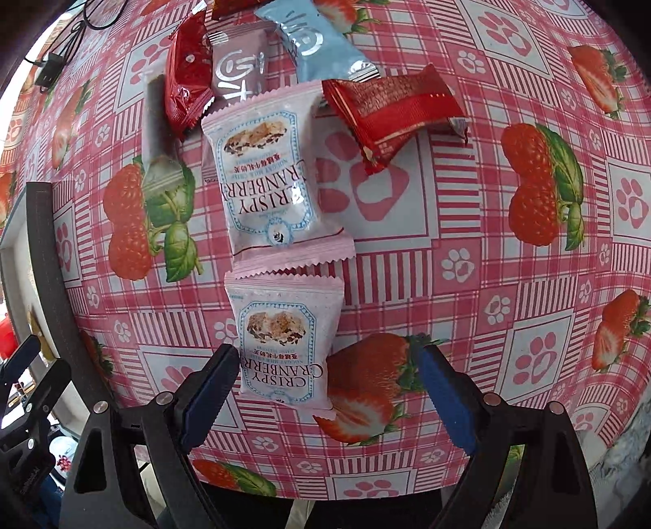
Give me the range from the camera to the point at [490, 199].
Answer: 4.7 inches
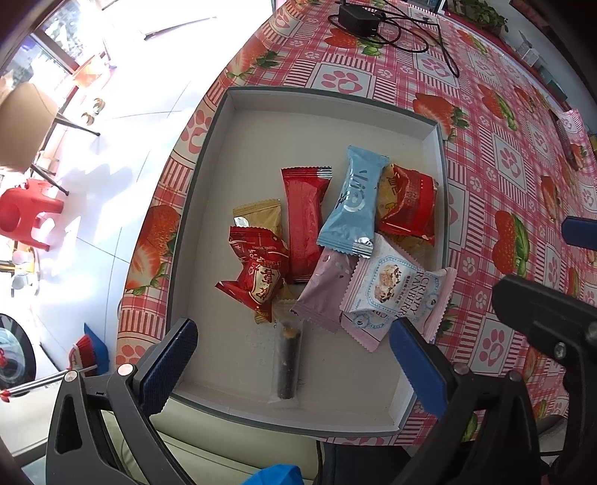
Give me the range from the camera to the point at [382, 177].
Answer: 6.6 inches
